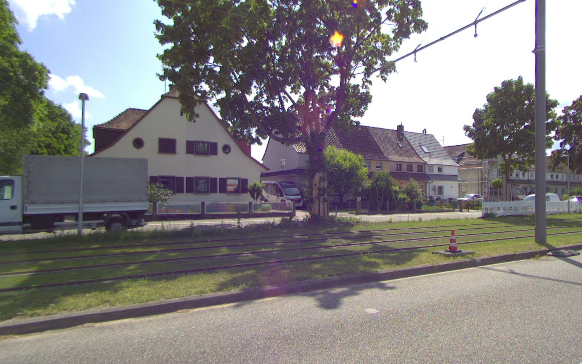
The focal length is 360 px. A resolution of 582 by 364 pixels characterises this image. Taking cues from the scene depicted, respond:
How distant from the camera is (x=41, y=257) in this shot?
8.50 m

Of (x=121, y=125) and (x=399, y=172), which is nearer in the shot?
(x=121, y=125)

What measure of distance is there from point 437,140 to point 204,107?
37144mm

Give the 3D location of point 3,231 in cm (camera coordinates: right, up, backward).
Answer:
(-923, -152, -1193)

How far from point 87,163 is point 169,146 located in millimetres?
14906

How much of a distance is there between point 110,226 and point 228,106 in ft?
26.8

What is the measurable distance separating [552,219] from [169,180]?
28379 mm

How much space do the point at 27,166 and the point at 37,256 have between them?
5105mm

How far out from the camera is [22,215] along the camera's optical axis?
1241 cm

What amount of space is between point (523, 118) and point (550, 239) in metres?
15.9

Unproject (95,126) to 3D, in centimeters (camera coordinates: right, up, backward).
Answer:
(-1420, 388, -2681)

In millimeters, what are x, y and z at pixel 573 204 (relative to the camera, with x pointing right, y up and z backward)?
(23931, -1821, -29007)

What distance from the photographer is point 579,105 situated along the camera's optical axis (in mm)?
33677

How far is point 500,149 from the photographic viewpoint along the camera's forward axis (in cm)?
2628

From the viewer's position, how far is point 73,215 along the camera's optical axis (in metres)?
13.0

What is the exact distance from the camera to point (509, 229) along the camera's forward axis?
14.3 meters

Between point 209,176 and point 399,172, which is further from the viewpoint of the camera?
point 399,172

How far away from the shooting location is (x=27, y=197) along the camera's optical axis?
12.2 metres

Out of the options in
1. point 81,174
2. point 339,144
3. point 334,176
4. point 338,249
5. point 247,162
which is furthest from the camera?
point 339,144

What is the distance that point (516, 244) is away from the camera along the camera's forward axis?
382 inches

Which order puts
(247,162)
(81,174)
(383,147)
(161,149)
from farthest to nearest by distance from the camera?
(383,147) → (247,162) → (161,149) → (81,174)

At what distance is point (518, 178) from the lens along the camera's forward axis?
56195mm

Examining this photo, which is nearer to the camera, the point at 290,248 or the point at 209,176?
the point at 290,248
